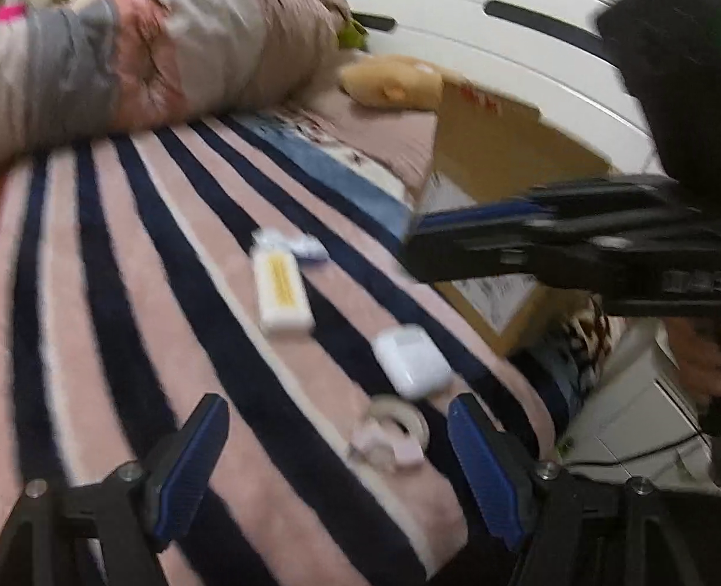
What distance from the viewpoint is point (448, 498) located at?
175mm

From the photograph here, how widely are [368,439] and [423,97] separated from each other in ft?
1.878

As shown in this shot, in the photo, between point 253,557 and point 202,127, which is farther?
point 202,127

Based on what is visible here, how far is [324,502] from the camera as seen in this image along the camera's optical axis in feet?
0.514

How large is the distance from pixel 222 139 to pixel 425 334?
0.451 meters

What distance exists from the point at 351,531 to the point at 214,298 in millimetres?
179

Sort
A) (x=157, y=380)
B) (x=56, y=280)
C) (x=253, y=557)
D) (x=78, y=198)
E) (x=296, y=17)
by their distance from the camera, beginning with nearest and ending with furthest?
(x=253, y=557) → (x=157, y=380) → (x=56, y=280) → (x=78, y=198) → (x=296, y=17)

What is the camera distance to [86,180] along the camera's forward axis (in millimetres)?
329

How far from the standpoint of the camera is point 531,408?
0.811 feet

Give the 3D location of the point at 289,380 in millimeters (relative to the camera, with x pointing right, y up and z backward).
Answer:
(-42, -53, -210)

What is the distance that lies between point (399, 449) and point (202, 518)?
105 mm

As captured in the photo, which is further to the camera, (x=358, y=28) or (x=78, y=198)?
(x=358, y=28)

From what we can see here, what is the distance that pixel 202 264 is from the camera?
0.877ft

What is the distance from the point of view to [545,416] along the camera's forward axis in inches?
9.88

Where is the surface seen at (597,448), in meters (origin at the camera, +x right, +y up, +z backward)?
(0.488, -0.309, -0.565)

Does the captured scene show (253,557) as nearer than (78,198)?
Yes

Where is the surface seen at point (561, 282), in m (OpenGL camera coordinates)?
(0.055, 0.003, -0.088)

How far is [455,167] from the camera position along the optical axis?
268mm

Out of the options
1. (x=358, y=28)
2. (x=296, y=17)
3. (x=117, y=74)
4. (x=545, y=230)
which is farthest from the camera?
(x=358, y=28)

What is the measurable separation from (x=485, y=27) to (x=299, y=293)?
0.905 m

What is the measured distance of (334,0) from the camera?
0.583m

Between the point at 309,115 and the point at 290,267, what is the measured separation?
506mm

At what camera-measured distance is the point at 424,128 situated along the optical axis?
0.499 m
